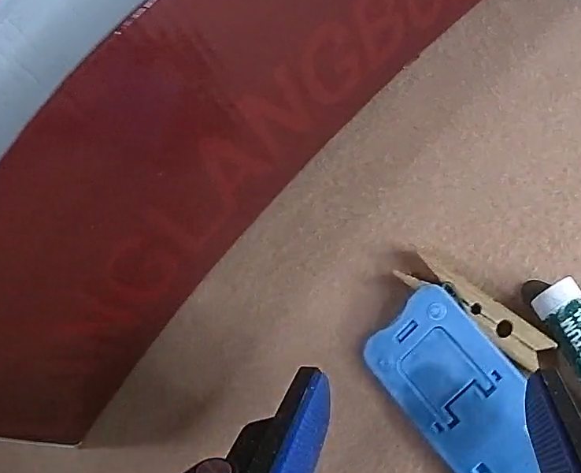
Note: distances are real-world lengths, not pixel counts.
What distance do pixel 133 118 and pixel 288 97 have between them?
0.060m

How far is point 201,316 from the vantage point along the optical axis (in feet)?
0.634

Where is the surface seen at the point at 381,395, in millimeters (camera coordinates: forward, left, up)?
(155, -29, -53)

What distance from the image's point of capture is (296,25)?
0.498 ft

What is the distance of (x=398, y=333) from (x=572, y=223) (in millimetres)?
75

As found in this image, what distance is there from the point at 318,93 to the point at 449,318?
0.318 ft

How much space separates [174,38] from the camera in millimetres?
127

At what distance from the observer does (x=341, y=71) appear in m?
0.181

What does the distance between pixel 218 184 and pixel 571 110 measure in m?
0.142

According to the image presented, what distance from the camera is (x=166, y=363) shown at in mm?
192

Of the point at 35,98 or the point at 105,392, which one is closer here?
the point at 105,392

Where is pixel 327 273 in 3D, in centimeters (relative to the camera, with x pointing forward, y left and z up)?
(18.0, -1.4, -1.4)

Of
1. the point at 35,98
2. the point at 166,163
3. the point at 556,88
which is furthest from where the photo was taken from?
the point at 35,98

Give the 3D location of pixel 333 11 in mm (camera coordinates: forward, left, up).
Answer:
(157, -11, 78)

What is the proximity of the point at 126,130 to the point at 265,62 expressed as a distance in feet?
0.167

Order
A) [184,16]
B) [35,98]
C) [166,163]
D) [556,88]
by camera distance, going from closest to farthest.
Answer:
1. [184,16]
2. [166,163]
3. [556,88]
4. [35,98]

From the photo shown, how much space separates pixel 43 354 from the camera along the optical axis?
156 mm

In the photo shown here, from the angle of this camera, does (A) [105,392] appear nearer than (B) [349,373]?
No

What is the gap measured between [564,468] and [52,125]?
14.2 cm

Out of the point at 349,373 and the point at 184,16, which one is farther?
the point at 349,373

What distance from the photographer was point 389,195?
18.3 centimetres

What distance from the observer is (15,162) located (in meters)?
0.115

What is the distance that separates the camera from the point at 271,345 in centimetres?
17.7
